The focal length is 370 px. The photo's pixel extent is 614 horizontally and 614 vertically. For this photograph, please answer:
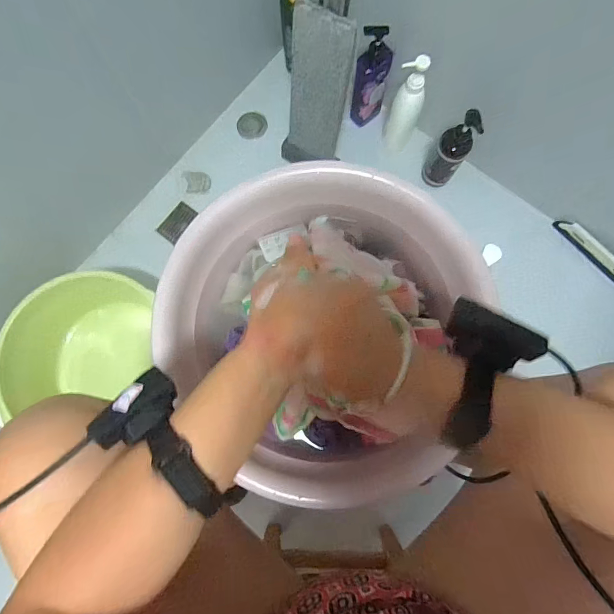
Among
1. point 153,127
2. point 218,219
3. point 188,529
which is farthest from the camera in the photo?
point 153,127

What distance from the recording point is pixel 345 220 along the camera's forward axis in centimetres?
53.0

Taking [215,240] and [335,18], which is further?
[335,18]

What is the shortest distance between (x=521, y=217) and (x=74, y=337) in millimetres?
1086

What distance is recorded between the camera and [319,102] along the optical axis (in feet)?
2.423

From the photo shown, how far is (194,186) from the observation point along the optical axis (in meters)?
0.908

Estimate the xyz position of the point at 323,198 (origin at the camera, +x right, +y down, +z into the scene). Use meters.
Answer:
(0.023, -0.148, 0.508)

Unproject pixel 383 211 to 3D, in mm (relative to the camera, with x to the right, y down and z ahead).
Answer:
(102, -129, 502)

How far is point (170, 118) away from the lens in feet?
2.797

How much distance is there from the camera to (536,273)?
0.940 m

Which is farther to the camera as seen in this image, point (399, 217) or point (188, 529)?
point (399, 217)

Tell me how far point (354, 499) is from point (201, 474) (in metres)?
0.228

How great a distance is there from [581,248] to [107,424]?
3.378 ft

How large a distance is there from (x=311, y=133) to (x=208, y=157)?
29.5 centimetres

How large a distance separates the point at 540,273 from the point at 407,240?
61.7cm

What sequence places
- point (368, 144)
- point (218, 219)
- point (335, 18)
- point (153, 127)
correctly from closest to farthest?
point (218, 219) → point (335, 18) → point (153, 127) → point (368, 144)

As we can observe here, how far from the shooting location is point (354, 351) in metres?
0.288

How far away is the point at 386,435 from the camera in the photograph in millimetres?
449

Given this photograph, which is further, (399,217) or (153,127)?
(153,127)

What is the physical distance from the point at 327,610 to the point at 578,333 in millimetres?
897

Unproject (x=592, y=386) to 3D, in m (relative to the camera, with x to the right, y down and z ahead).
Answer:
(0.259, 0.073, 0.340)

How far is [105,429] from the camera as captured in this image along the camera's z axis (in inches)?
11.18

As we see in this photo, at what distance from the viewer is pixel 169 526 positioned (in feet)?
0.869
